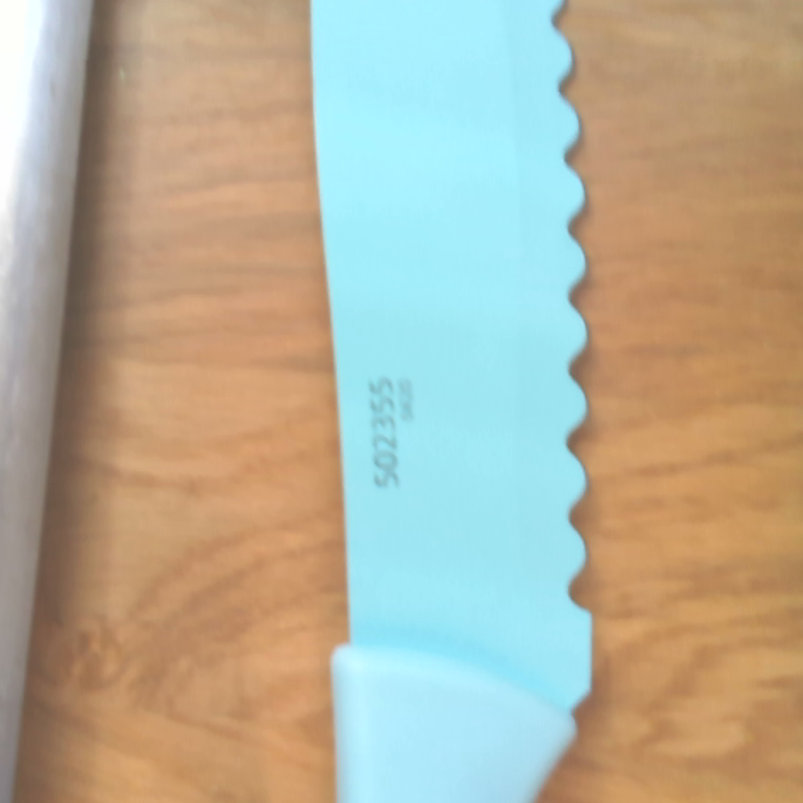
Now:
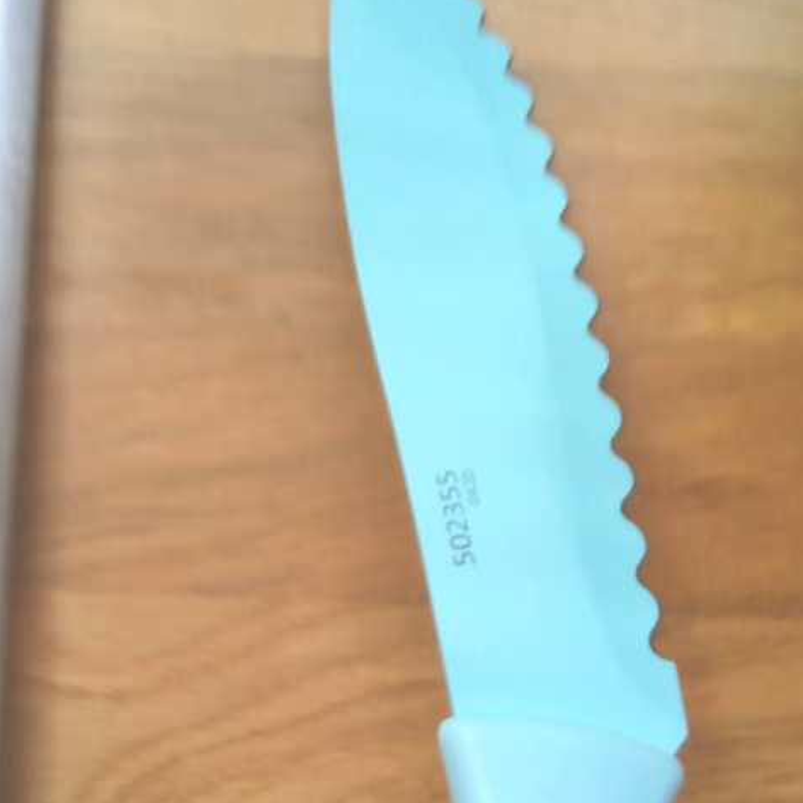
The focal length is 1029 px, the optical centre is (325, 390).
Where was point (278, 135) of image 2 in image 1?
out of view
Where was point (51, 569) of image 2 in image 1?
[114, 332]
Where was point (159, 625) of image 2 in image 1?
[242, 404]
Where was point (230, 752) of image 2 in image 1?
[323, 559]
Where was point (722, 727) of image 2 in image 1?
out of view
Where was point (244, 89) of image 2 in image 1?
out of view
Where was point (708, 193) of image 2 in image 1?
out of view
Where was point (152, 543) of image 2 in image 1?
[236, 307]
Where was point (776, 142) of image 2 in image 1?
out of view
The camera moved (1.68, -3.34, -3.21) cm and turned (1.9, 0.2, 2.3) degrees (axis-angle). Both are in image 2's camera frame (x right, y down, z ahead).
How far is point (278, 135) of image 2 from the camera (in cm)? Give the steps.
In image 1: out of view, so can't triangulate
Depth by eye: about 18.7 cm
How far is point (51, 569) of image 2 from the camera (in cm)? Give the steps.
In image 1: (114, 332)
Lens distortion: small
Corrected for the turn = (114, 332) rotated by (-1.9, -0.2, -2.3) degrees = (109, 375)
Parallax in y = 375 - 569 = -194 px
Pixels from centre = 375 - 390 = -15 px
Depth = (focal length * move down - pixels from centre * move ahead) / parallax = (1029 * (-3.34) - (-15) * (-3.21)) / (-194) = (-3436.86 - 48.15) / (-194) = -3485.01 / (-194) = 18.0 cm
